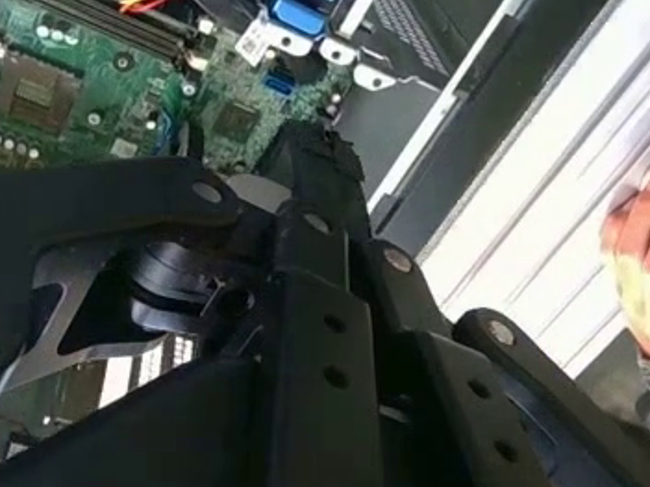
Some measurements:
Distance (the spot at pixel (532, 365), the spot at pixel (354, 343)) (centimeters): 3.9
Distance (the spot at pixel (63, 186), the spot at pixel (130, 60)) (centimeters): 31.6
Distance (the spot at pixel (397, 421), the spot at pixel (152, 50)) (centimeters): 32.7
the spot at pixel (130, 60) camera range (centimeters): 38.8
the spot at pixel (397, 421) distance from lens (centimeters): 9.4
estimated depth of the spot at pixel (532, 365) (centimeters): 11.7
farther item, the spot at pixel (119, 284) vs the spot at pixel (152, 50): spot at pixel (152, 50)
